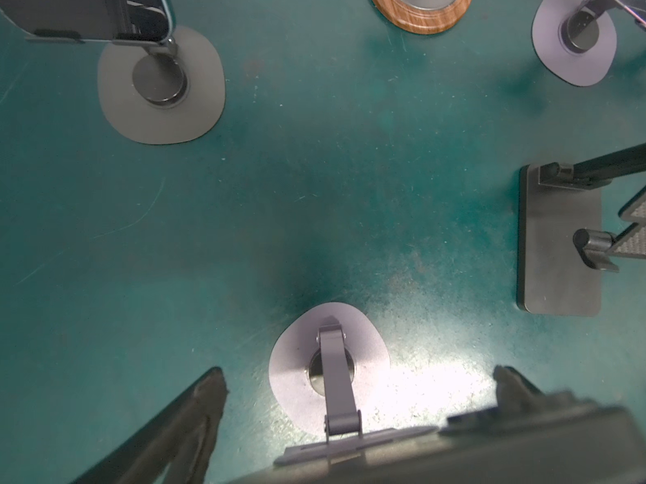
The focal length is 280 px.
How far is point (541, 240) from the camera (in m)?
0.223
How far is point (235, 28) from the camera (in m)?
0.208
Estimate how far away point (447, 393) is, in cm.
21.0
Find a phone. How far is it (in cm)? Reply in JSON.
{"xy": [76, 16], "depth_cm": 12.9}
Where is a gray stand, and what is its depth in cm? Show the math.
Position in the image: (163, 88)
Endpoints: (101, 105), (223, 73)
Size in pixels = √((223 − 101)² + (105 − 73)²) = 126 px
Real size ≈ 8.5 cm
Distance = focal length × real size / size in pixels = 280 × 8.5 / 126 = 18.9 cm
